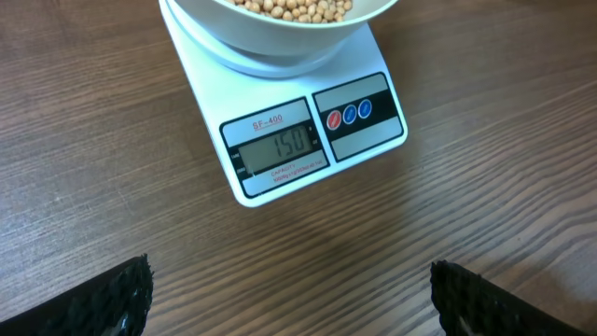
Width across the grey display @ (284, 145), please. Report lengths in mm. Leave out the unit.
20
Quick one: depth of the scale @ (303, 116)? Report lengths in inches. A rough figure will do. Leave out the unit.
9
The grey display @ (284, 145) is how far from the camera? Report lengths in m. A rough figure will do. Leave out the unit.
0.22
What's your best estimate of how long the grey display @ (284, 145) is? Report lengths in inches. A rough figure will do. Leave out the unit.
2
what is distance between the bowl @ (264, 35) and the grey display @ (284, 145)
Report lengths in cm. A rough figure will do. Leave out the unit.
8
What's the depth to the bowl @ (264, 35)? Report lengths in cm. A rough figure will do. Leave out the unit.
15
